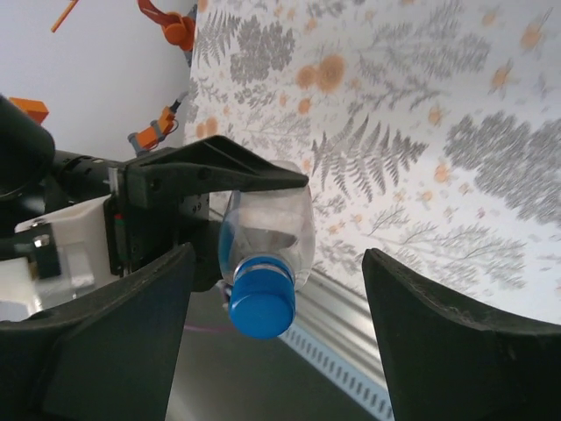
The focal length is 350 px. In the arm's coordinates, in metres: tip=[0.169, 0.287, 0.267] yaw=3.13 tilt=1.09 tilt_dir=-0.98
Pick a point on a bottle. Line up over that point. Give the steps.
Bottle: pixel (272, 228)
Going straight down, the gripper lands at: (481, 221)
Error right in the image ≈ -0.034 m
Error up in the image ≈ 0.007 m (measured parallel to the ground, though from here the point appears below the landing spot)
Image right, in the arm's axes = (cos(yaw), sin(yaw)) = (cos(3.13), sin(3.13)) = (-1.000, 0.012)
Image up, in the arm's axes = (-sin(yaw), cos(yaw)) = (-0.012, -1.000)
Move = error right * image right + error up * image up = -0.034 * (-1.000, 0.012) + 0.007 * (-0.012, -1.000) = (0.034, -0.007) m
New position = tip + move = (0.169, 0.287) + (0.034, -0.007) = (0.203, 0.280) m
Distance to move = sqrt(0.034^2 + (-0.007)^2) = 0.035 m
Lined up before the move (within 0.02 m)? 0.035 >= 0.02, so no
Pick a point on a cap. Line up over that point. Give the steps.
Cap: pixel (260, 298)
Going straight down, the gripper lands at: (481, 221)
Error right in the image ≈ -0.004 m
Error up in the image ≈ -0.019 m
Image right, in the arm's axes = (cos(yaw), sin(yaw)) = (cos(3.13), sin(3.13)) = (-1.000, 0.012)
Image up, in the arm's axes = (-sin(yaw), cos(yaw)) = (-0.012, -1.000)
Move = error right * image right + error up * image up = -0.004 * (-1.000, 0.012) + (-0.019) * (-0.012, -1.000) = (0.004, 0.019) m
New position = tip + move = (0.169, 0.287) + (0.004, 0.019) = (0.173, 0.306) m
Distance to move = sqrt(0.004^2 + 0.019^2) = 0.019 m
Lined up before the move (within 0.02 m)? 0.019 < 0.02, so yes
